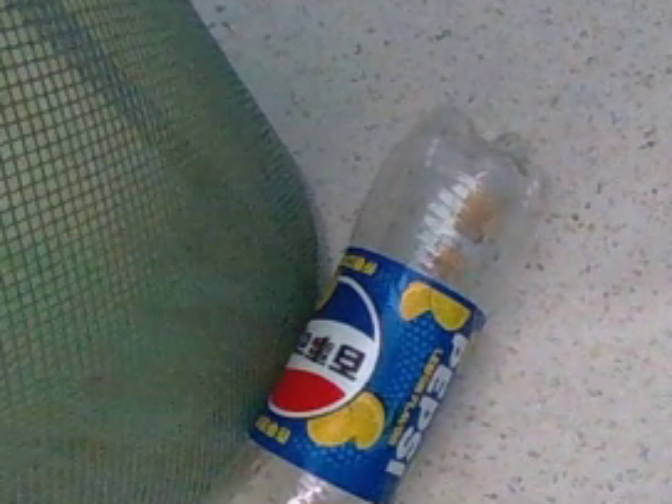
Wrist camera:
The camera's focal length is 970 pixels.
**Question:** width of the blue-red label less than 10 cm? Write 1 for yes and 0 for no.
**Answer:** 1

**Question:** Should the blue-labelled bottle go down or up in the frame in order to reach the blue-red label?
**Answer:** Down.

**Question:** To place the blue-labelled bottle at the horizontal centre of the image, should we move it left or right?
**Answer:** Left.

